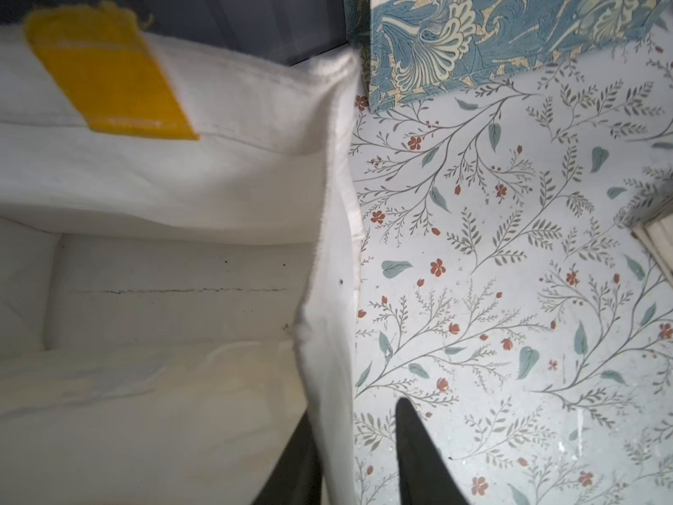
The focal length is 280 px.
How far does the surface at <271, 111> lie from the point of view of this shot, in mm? I'd say 84 millimeters.
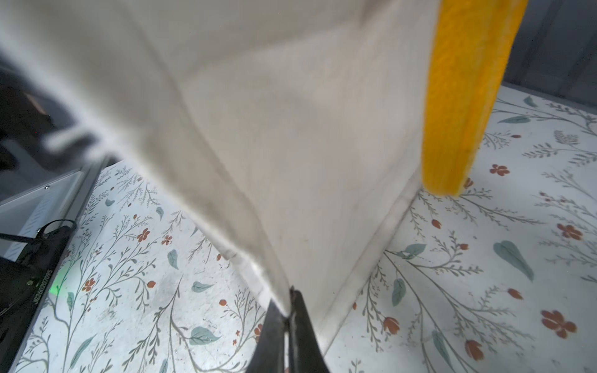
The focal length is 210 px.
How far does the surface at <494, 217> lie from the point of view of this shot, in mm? I'd say 202 millimeters.
